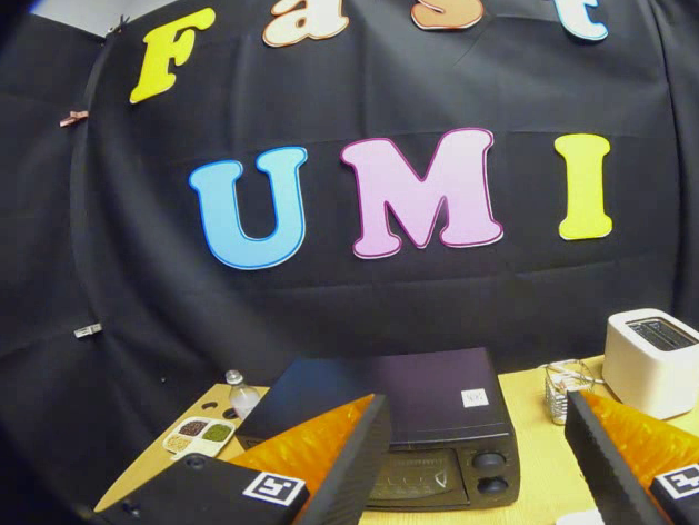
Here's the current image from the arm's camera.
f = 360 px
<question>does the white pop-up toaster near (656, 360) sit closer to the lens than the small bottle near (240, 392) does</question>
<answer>Yep</answer>
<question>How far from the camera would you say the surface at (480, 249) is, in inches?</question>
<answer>32.4 inches</answer>
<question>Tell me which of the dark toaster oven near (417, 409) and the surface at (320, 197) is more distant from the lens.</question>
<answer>The surface at (320, 197)</answer>
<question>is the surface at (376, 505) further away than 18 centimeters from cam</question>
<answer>Yep</answer>
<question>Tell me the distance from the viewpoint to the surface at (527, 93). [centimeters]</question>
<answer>75.5 centimeters</answer>
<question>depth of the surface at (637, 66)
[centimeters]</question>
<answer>67.1 centimeters</answer>
